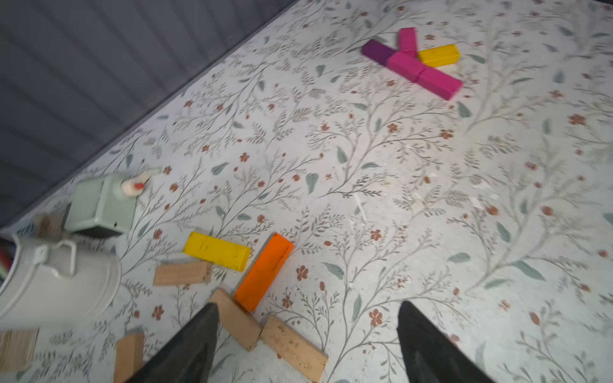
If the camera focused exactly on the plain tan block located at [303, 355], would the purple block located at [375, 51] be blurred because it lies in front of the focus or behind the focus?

behind the focus

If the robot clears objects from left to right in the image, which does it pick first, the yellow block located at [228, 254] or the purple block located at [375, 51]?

the yellow block

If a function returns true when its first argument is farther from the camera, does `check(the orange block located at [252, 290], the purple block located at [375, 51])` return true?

no

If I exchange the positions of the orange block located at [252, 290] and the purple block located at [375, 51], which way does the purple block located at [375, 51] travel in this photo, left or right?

left

